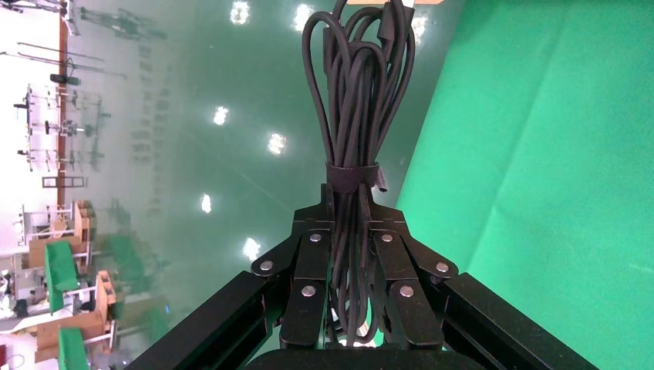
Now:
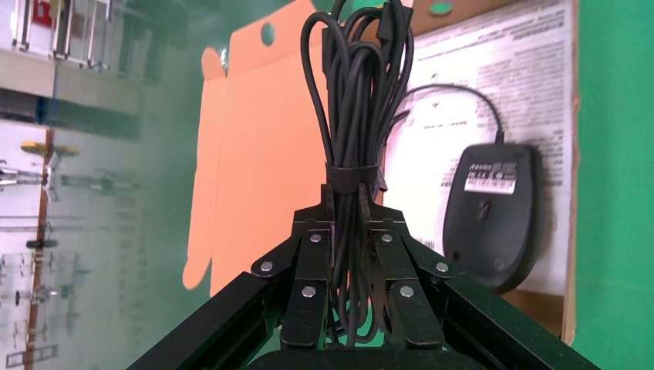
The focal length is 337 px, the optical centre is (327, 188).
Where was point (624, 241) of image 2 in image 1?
out of view
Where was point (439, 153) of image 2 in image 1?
out of view
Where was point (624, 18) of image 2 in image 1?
out of view
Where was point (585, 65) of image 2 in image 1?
out of view
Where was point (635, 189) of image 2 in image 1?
out of view
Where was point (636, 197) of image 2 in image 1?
out of view
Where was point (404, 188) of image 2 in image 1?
out of view
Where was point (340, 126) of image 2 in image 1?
moved
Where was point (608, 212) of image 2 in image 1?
out of view
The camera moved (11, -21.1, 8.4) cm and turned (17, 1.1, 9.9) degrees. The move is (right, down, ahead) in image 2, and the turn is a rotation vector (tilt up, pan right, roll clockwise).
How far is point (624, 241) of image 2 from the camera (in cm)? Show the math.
In image 1: out of view, so can't triangulate
Depth ≈ 18.7 cm
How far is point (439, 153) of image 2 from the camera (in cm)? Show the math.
In image 1: out of view, so can't triangulate
Depth ≈ 25.7 cm
